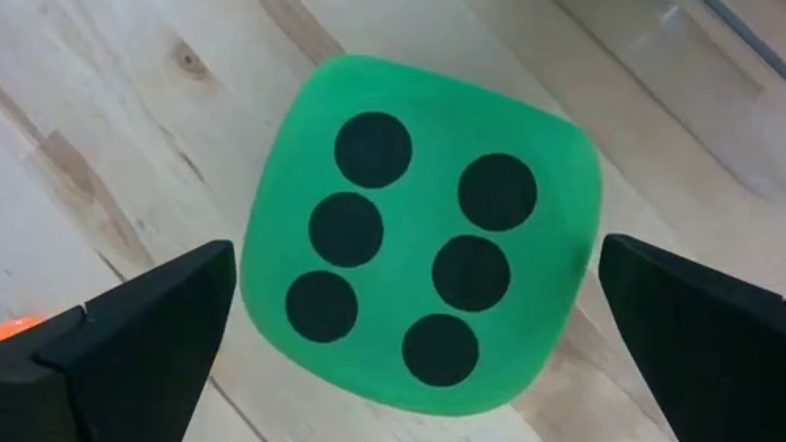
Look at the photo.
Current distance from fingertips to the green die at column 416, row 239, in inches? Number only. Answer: 0.3
